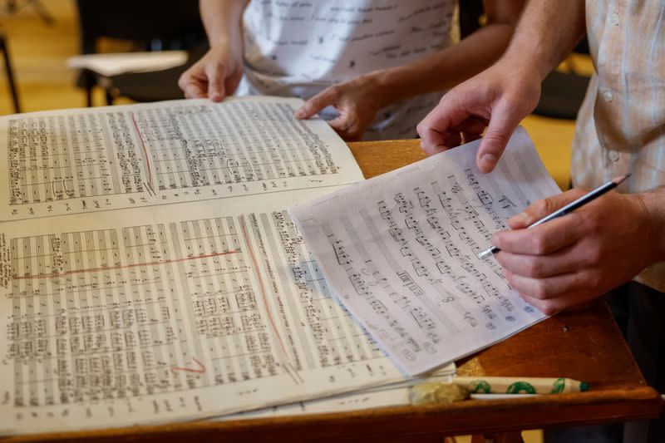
the handwritten sheet music seen at (427, 253) width (centimeters): 20.4
